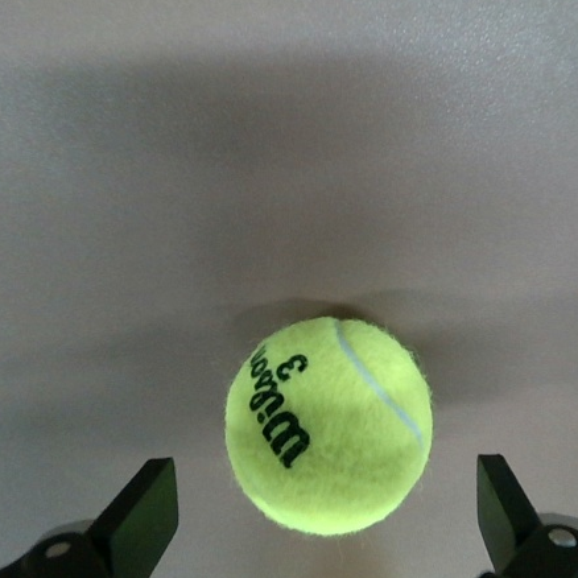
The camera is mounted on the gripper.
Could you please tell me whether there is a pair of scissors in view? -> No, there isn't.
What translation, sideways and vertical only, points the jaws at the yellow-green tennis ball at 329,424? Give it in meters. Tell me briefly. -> Move the gripper 0.002 metres right and 0.022 metres up.
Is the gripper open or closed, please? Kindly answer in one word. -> Open
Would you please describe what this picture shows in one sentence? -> A yellow-green Wilson tennis ball marked with a 3 rests on a plain grey surface, with two dark gripper fingers visible at the bottom corners.
